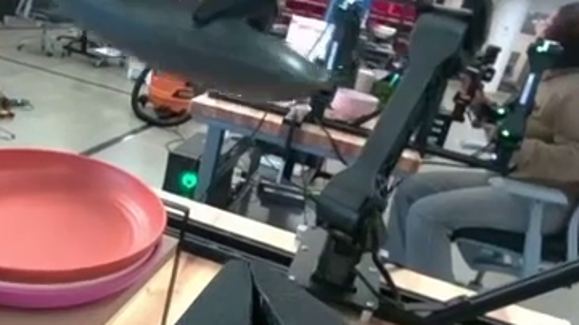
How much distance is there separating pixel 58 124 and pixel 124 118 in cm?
63.2

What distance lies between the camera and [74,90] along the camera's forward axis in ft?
14.951

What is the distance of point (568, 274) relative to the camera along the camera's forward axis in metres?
0.675

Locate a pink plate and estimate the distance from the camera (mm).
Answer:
[79,290], 323 mm

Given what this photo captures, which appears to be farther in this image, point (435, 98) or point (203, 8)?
point (435, 98)

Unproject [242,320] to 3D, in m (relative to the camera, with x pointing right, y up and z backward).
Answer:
(-0.007, -0.023, -0.075)

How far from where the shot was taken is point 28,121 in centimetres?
345.5

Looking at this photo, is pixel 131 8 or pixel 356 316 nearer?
pixel 131 8

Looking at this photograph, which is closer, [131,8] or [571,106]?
[131,8]

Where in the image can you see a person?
[565, 129]

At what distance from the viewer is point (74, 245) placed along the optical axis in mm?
384

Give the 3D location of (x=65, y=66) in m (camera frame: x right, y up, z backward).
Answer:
(-2.317, 0.999, -5.160)

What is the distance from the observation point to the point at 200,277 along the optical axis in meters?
0.703

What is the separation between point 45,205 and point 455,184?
1.984 m

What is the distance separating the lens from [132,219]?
0.432 meters

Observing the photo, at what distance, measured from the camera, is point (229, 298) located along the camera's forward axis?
3.28 inches

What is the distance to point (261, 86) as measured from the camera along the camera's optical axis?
450 mm

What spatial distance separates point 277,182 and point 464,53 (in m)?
2.156

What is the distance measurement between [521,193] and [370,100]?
657mm
